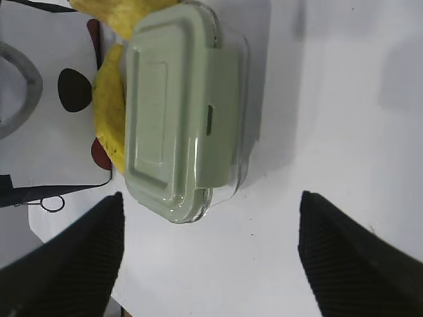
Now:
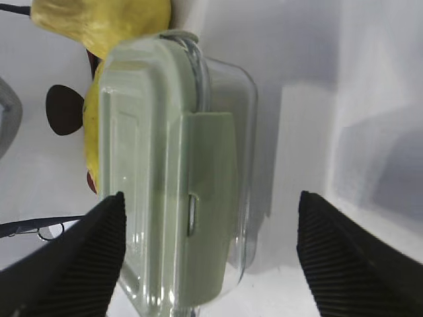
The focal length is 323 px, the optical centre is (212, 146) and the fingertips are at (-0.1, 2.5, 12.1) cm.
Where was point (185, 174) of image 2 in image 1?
[205, 90]
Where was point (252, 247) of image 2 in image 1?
[245, 168]
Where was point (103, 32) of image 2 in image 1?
[128, 12]
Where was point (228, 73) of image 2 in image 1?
[231, 35]
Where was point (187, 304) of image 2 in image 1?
[205, 185]
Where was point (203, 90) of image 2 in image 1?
[219, 34]
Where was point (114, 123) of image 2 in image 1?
[142, 73]
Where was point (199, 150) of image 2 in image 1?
[216, 75]
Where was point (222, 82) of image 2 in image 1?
[227, 41]
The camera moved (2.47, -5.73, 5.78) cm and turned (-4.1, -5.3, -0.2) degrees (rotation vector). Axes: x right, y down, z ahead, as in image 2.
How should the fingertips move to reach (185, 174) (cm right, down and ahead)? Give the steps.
Match in image 1: (205, 90)
Lens distortion: small
Without the rotation = (205, 90) rotated by (4.1, 5.3, 0.2) degrees = (235, 66)
Parallax in y = 66 - 174 = -108 px
Pixels from centre = 66 - 146 = -80 px
Depth = (focal length * move down - pixels from centre * move ahead) / parallax = (323 * (-5.73) - (-80) * 5.78) / (-108) = (-1850.79 - (-462.4)) / (-108) = -1388.39 / (-108) = 12.9 cm
Right of the camera = (x - centre x) * depth / focal length = (185 - 212) * 12.9 / 323 = -1.1 cm
Down from the camera = (y - centre y) * depth / focal length = (174 - 146) * 12.9 / 323 = 1.1 cm
Offset = (right, down, depth) - fingertips = (-1.1, 1.1, 12.9) - (-0.1, 2.5, 12.1) = (-1.0, -1.4, 0.8) cm
Would closing now pinch that exact spot? maybe
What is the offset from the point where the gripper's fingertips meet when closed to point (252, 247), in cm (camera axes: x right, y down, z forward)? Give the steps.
Match in image 1: (245, 168)
Lens distortion: small
Without the rotation = (245, 168) rotated by (4.1, 5.3, 0.2) degrees = (275, 145)
Parallax in y = 145 - 247 = -102 px
Pixels from centre = 145 - 146 = -1 px
Depth = (focal length * move down - pixels from centre * move ahead) / parallax = (323 * (-5.73) - (-1) * 5.78) / (-102) = (-1850.79 - (-5.78)) / (-102) = -1845.01 / (-102) = 18.1 cm
Right of the camera = (x - centre x) * depth / focal length = (252 - 212) * 18.1 / 323 = 2.2 cm
Down from the camera = (y - centre y) * depth / focal length = (247 - 146) * 18.1 / 323 = 5.7 cm
Offset = (right, down, depth) - fingertips = (2.2, 5.7, 18.1) - (-0.1, 2.5, 12.1) = (2.3, 3.2, 6.0) cm
Would closing now pinch that exact spot? no
